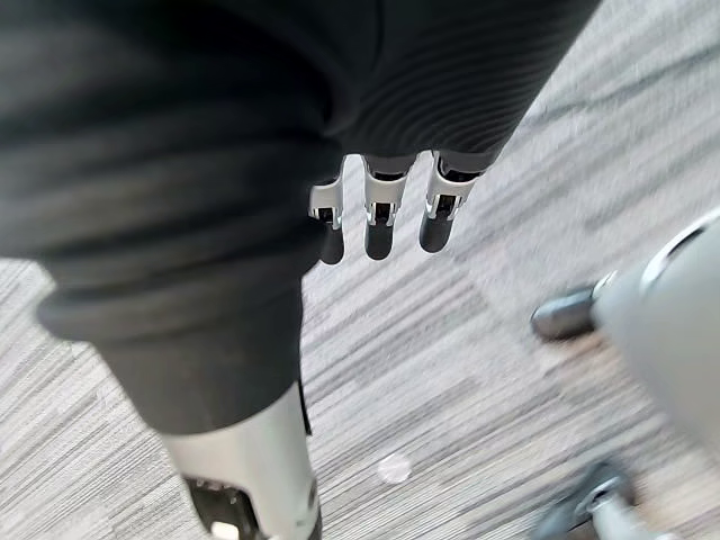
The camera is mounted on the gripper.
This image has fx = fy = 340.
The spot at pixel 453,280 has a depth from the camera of 57 cm.
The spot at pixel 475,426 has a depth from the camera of 55 cm.
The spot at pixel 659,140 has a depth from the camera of 48 cm.
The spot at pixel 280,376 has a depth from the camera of 6 cm.
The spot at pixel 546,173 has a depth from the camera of 53 cm.
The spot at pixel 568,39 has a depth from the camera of 7 cm.
